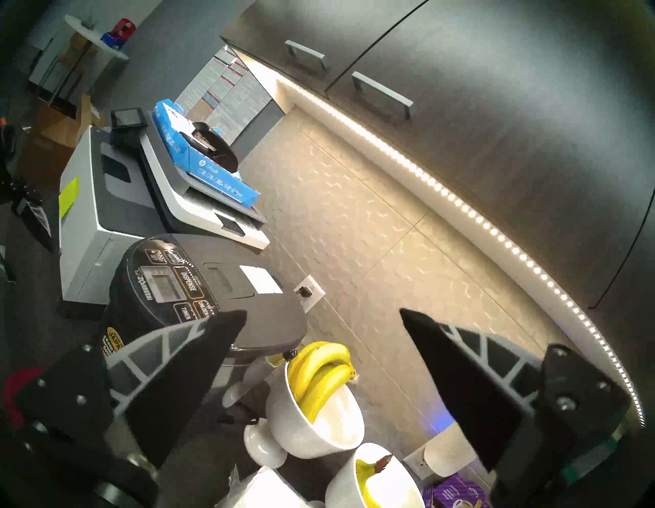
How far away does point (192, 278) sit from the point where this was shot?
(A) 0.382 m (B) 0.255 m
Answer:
(B)
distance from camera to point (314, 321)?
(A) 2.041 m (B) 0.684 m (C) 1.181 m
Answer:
(B)
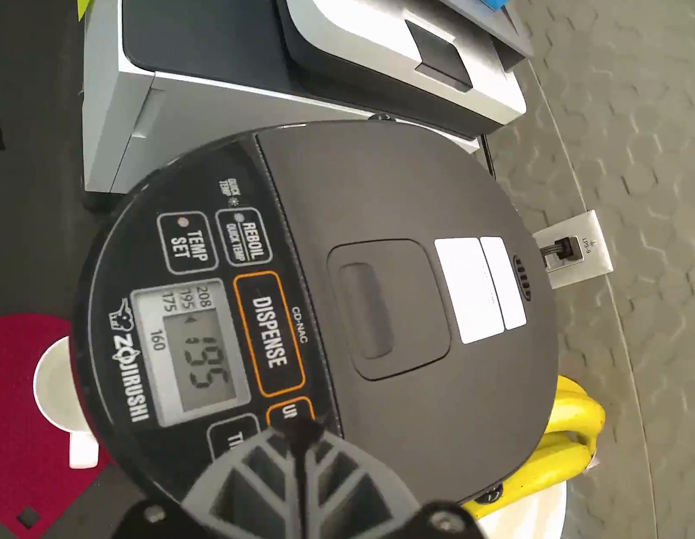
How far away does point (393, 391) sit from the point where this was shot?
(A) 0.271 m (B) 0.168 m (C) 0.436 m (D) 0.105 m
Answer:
(B)
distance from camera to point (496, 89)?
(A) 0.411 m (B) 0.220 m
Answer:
(A)
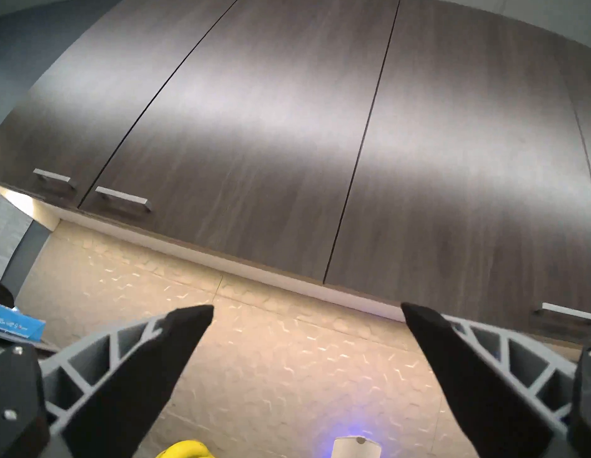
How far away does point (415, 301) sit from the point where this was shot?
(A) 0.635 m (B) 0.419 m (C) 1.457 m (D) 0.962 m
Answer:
(B)
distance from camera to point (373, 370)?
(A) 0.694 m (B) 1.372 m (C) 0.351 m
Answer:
(A)
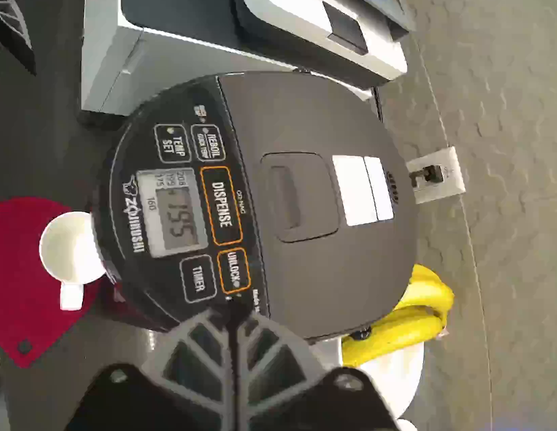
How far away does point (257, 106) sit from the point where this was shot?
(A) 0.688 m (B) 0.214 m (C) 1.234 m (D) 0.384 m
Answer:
(B)
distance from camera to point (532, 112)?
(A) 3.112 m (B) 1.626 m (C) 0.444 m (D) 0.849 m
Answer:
(C)
